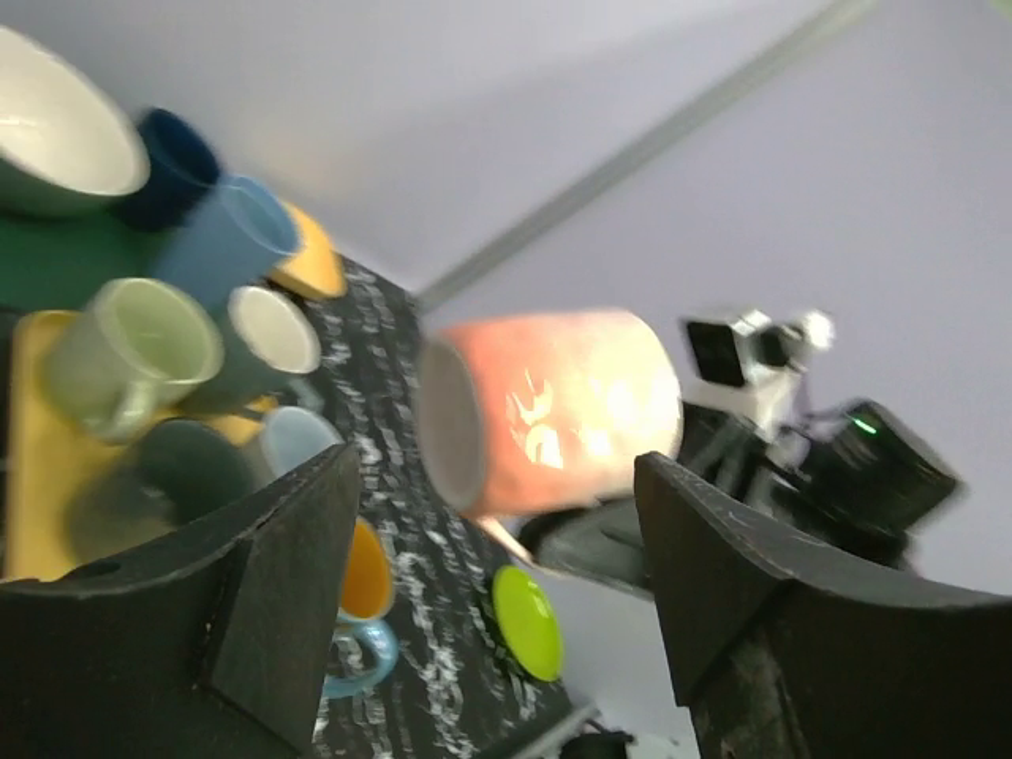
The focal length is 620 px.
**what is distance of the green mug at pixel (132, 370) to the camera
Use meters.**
0.401 meters

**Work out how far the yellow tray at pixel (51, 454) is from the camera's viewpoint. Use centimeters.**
41.0 centimeters

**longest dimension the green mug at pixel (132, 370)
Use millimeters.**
117 millimeters

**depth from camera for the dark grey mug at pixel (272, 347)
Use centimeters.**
49.2 centimeters

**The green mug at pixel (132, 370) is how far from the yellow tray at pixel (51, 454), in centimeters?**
8.3 centimeters

